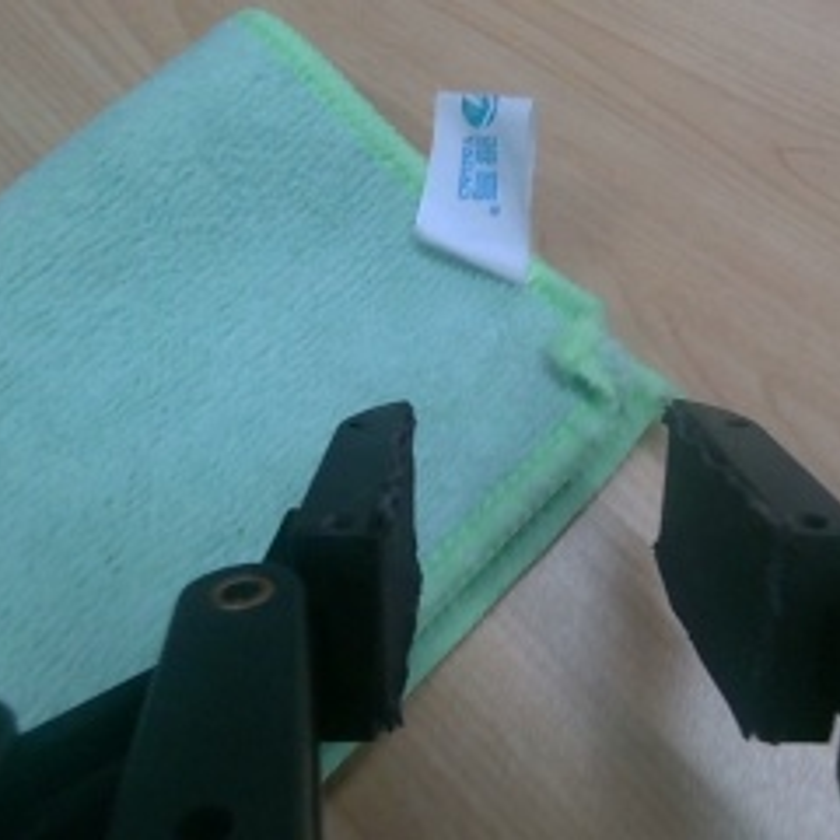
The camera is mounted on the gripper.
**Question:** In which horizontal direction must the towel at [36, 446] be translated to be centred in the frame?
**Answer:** right

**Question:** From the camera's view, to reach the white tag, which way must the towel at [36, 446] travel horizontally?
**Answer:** right

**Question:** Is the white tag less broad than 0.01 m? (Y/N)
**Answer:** N

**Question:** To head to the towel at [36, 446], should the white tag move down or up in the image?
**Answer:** down

